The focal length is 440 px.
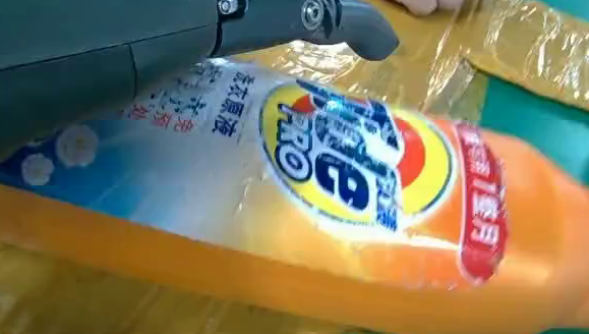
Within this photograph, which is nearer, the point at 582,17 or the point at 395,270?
the point at 395,270

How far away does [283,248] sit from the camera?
0.395 feet

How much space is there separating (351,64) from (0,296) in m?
0.22

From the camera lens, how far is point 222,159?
12.1cm

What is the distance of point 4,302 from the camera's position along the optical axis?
0.15 meters

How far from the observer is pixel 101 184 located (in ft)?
0.38

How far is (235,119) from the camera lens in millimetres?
124

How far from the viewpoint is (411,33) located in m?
0.31

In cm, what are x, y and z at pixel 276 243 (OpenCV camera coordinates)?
(-0.5, 2.1, 12.0)

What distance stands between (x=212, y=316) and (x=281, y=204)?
7.0 cm

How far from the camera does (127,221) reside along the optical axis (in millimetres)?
117

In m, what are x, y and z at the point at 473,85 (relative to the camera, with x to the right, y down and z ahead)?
(0.115, -0.053, 0.286)

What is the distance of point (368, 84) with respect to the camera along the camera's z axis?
26.8 cm

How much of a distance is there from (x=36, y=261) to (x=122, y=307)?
4.1 cm

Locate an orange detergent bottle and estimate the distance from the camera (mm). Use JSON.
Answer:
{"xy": [342, 205], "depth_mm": 124}

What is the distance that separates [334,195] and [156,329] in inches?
3.45

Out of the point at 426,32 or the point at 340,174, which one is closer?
the point at 340,174

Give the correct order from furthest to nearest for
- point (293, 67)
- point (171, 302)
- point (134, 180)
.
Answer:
point (293, 67), point (171, 302), point (134, 180)
